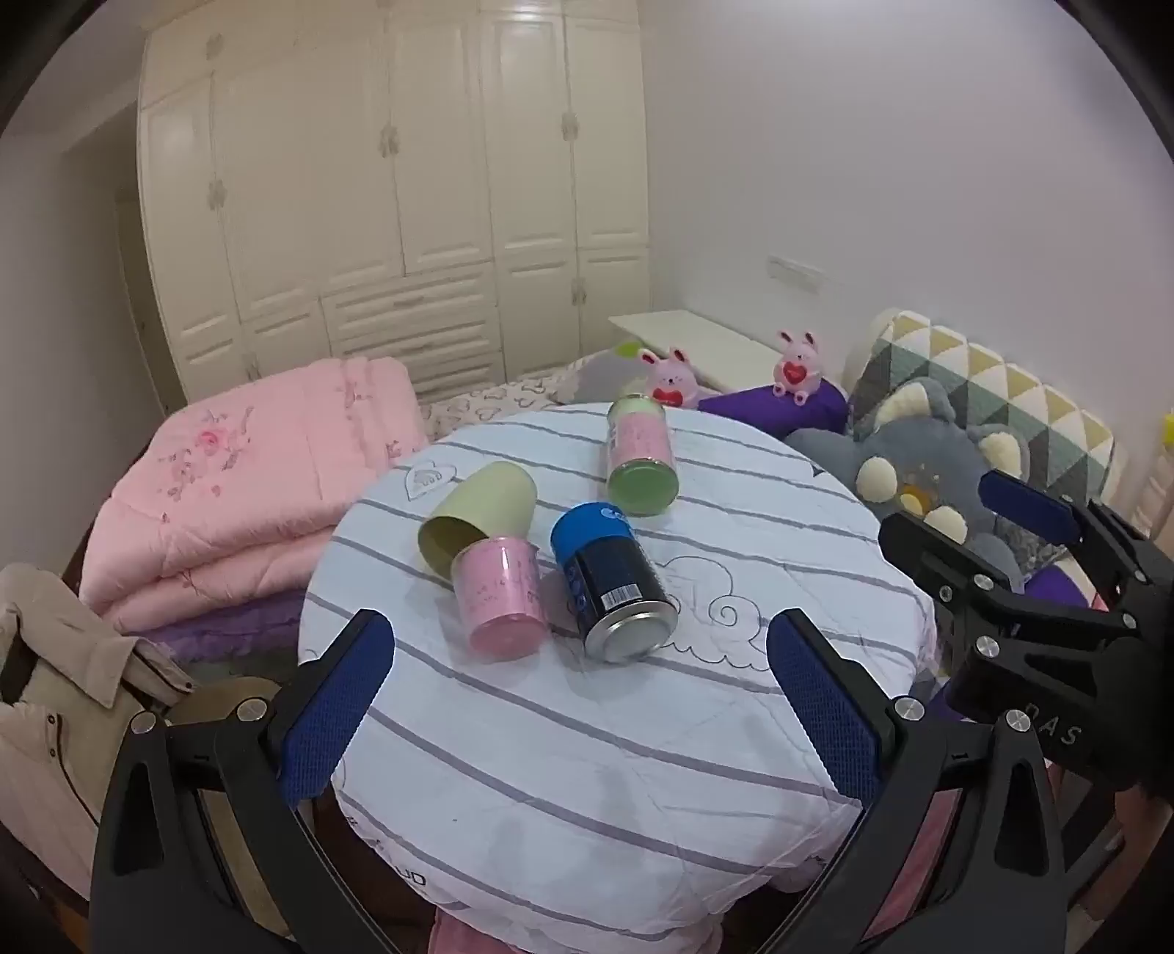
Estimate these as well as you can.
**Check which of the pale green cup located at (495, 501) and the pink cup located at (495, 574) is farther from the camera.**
the pale green cup

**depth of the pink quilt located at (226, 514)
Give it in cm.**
around 68.7 cm

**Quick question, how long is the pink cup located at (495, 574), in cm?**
around 8.7 cm

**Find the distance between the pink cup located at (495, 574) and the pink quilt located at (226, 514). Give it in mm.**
around 739 mm

